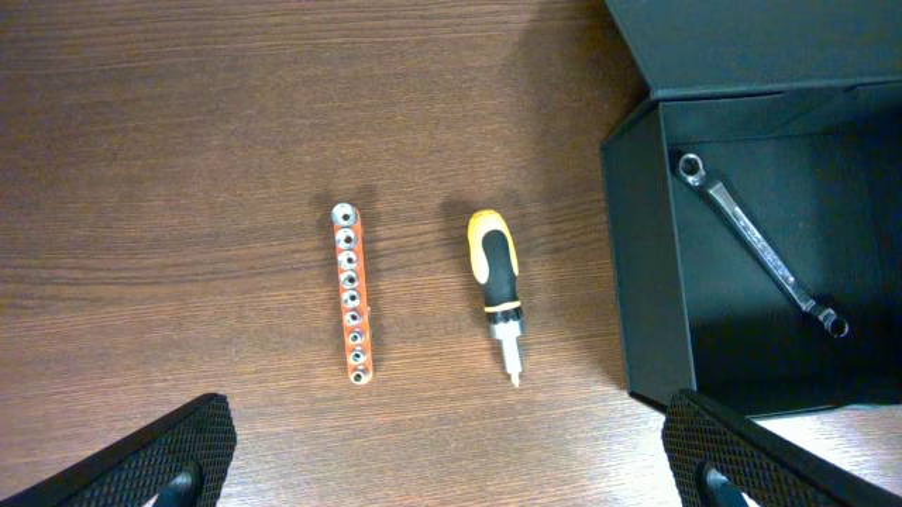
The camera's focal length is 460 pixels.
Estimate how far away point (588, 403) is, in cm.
31.8
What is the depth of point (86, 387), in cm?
30.6
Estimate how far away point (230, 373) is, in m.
0.311
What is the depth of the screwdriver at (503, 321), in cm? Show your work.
Actual size ≈ 12.1 cm
Endpoints: (485, 209), (514, 384)
Size in the image = sqrt((514 - 485)^2 + (384 - 209)^2) = 177 px
Depth = focal length * actual size / size in the image = 460 * 12.1 / 177 = 31.4 cm
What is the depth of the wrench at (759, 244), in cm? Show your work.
Actual size ≈ 16.9 cm
Endpoints: (679, 158), (845, 335)
Size in the image = sqrt((845 - 679)^2 + (335 - 158)^2) = 243 px
Depth = focal length * actual size / size in the image = 460 * 16.9 / 243 = 32.0 cm
